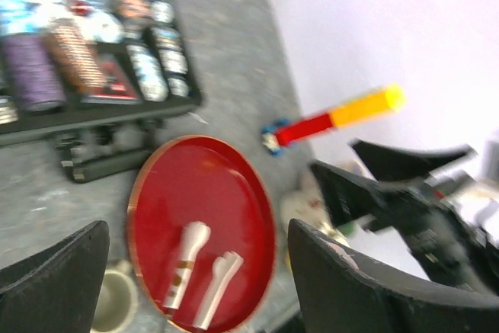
To line up with the poker chip case at pixel column 30, row 79, should the gripper head left or head right? left
Horizontal position check: is the red plate at pixel column 199, row 184 right or left of the poker chip case at pixel column 30, row 79 in the image? right
Along the camera's depth axis, is the poker chip case at pixel column 30, row 79 farther or closer than the red plate at pixel column 199, row 184? closer
